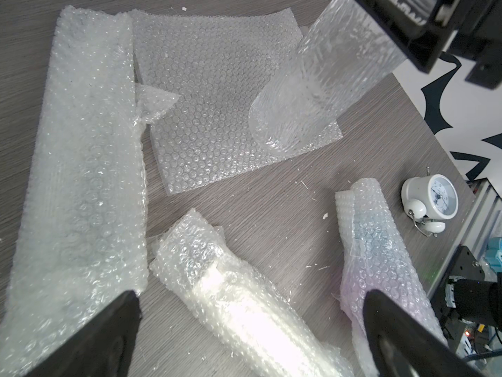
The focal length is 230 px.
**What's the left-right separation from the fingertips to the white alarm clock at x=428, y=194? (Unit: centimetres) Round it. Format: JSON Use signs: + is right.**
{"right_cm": 31}

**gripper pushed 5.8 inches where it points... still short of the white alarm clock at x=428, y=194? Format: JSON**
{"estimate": true}

